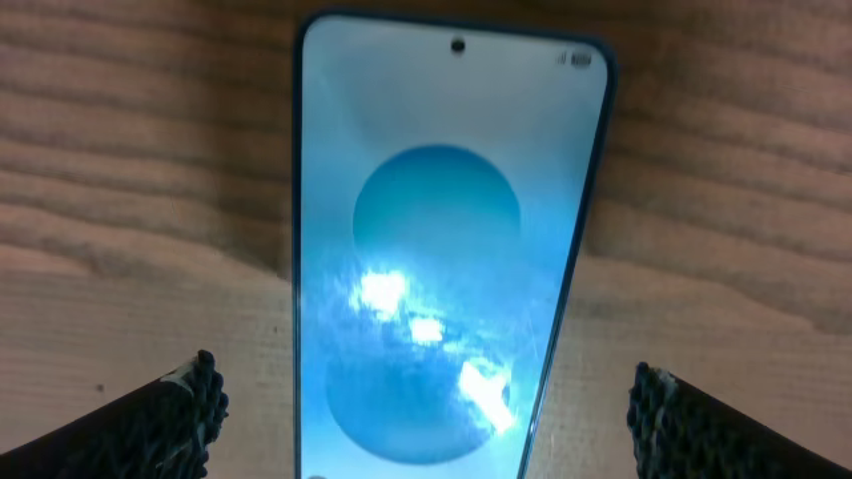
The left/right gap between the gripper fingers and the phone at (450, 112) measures 6 millimeters right.
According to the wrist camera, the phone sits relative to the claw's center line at 54 millimeters up.
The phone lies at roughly 103 millimeters from the camera.
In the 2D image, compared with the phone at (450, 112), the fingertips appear lower.
